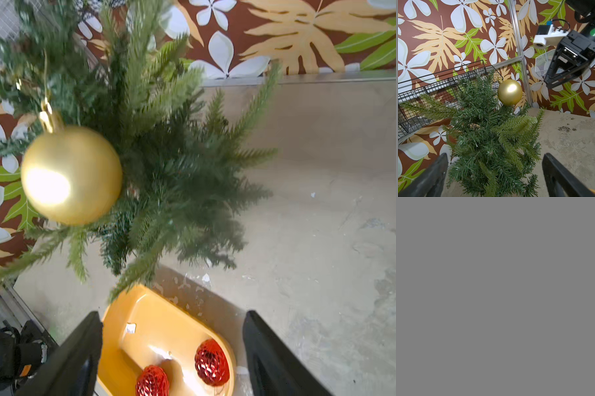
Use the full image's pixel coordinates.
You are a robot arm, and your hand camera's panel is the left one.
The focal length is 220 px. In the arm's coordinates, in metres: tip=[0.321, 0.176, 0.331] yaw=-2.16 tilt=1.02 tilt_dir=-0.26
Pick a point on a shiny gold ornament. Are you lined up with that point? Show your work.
Shiny gold ornament: pixel (71, 175)
Where the gripper would land if it went straight down: (266, 323)
Gap right in the image ≈ -0.047 m
Gap up in the image ≈ 0.066 m
Image right, in the arm's axes = (cos(yaw), sin(yaw)) = (cos(-2.16), sin(-2.16)) = (-0.556, -0.831)
Image up, in the arm's axes = (-sin(yaw), cos(yaw)) = (0.831, -0.556)
Move = gap right × image right + gap up × image up = -0.047 × (-0.556, -0.831) + 0.066 × (0.831, -0.556) = (0.081, 0.002) m
New position = tip + move = (0.321, 0.176) + (0.081, 0.002) = (0.402, 0.178) m
Length of the move = √(0.081² + 0.002²) = 0.081 m
Lined up (within 0.02 m)? 0.081 ≥ 0.02, so no
